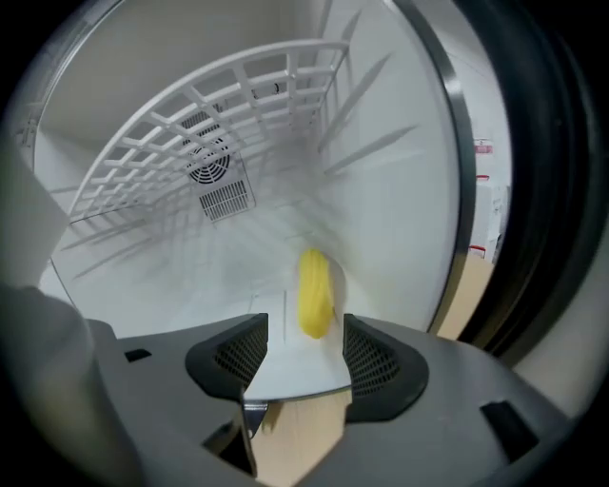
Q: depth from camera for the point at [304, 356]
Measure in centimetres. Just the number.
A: 13.1
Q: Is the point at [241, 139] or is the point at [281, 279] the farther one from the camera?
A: point at [281, 279]
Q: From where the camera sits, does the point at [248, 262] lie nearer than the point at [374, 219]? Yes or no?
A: No
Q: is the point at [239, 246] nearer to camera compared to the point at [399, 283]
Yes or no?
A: No
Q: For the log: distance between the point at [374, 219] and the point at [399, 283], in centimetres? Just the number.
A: 5.9
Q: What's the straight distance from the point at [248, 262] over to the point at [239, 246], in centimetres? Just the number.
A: 3.5
